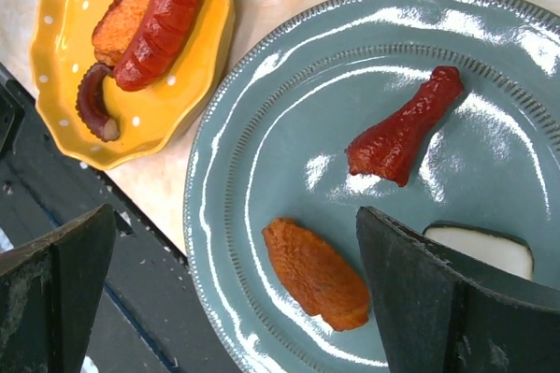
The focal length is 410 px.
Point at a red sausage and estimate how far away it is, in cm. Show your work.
Position in the image: (152, 50)
Endpoints: (144, 15), (187, 35)
Size in the image = √((187 - 144)² + (35 - 15)²) = 47 px
Real size ≈ 2.9 cm
Depth = focal length × real size / size in the image = 410 × 2.9 / 47 = 25.3 cm
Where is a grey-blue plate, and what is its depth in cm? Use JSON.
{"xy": [526, 172], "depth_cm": 16.8}
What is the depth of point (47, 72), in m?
0.331
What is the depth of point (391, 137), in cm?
18.2
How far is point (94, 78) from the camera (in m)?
0.299
